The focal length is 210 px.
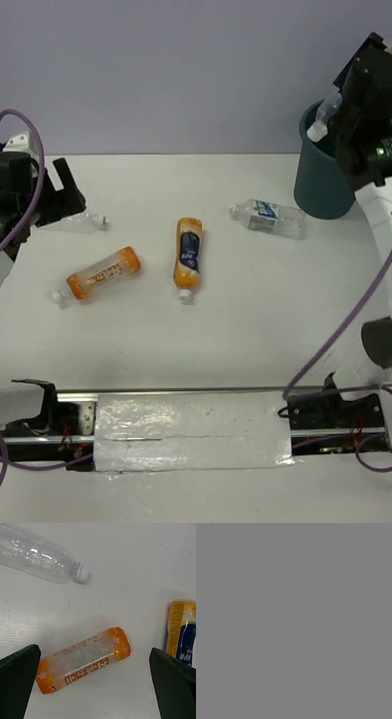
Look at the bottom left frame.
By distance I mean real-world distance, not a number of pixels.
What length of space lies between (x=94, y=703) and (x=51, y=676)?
12.7 cm

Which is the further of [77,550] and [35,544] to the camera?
[77,550]

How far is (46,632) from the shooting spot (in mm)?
389

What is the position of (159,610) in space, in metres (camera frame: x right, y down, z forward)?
(0.137, -0.024, 0.453)

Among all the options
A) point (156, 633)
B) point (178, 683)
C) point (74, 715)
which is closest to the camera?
point (178, 683)

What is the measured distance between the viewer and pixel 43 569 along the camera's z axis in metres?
0.37

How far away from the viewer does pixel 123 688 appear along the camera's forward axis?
0.42 m

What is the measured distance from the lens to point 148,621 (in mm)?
444

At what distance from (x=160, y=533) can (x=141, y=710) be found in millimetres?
395

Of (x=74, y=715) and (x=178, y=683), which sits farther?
(x=74, y=715)

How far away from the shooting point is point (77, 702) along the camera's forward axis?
0.40m

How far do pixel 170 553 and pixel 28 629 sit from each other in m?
0.35

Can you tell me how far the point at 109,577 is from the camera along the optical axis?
0.43m

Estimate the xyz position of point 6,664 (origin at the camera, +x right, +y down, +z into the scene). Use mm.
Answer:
(-46, 22, 103)

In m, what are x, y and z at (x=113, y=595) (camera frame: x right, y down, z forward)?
(0.032, -0.053, 0.427)

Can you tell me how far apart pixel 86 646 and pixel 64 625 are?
0.07 meters

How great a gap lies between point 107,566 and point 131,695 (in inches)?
10.78

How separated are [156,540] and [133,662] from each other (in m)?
0.28

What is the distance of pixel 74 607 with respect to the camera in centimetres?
40.5

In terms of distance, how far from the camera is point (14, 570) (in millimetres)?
382

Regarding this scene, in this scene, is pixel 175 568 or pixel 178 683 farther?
pixel 175 568

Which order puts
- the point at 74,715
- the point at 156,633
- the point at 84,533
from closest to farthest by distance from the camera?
the point at 74,715
the point at 84,533
the point at 156,633

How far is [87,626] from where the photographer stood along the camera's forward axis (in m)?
0.41
